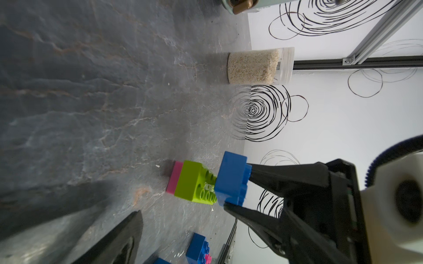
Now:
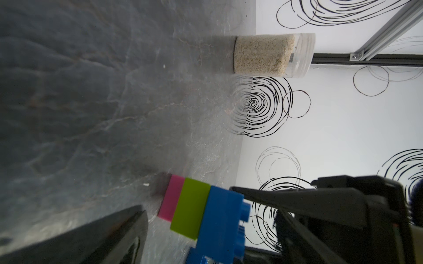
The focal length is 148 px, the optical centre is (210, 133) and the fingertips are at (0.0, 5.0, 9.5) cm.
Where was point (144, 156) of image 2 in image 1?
[156, 145]
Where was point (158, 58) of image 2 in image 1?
[164, 79]
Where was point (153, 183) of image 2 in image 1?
[162, 166]
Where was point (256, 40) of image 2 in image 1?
[245, 55]
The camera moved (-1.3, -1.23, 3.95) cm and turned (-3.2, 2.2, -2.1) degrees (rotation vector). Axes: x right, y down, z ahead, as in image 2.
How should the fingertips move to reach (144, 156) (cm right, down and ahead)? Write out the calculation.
In image 1: (156, 145)
Lens distortion: small
With the camera's turn undone = (156, 145) rotated by (3.2, -2.2, 2.1) degrees = (149, 135)
Shift in y = 135 - 156 = -21 px
Pixels from centre = 135 - 133 = 2 px
Depth = (focal length * move down - pixels from centre * move ahead) / shift = (148 * (-1.23) - 2 * 3.95) / (-21) = (-182.04 - 7.9) / (-21) = -189.94 / (-21) = 9.0 cm
Right of the camera = (x - centre x) * depth / focal length = (144 - 210) * 9.0 / 148 = -4.0 cm
Down from the camera = (y - centre y) * depth / focal length = (156 - 133) * 9.0 / 148 = 1.4 cm
From the fingertips = (right, down, depth) - fingertips = (-4.0, 1.4, 9.0) - (0.0, 5.0, 9.5) = (-4.0, -3.6, -0.5) cm
Would closing now pinch that exact spot? no
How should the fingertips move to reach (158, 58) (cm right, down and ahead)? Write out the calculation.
In image 1: (164, 79)
Lens distortion: small
With the camera's turn undone = (164, 79) rotated by (3.2, -2.2, 2.1) degrees = (159, 67)
Shift in y = 67 - 58 = 9 px, too small to triangulate
Depth by eye ≈ 8.8 cm
Right of the camera ≈ -3.1 cm
Down from the camera ≈ -4.2 cm
From the fingertips = (right, down, depth) - fingertips = (-3.1, -4.2, 8.8) - (0.0, 5.0, 9.5) = (-3.1, -9.2, -0.7) cm
Would closing now pinch that exact spot? no
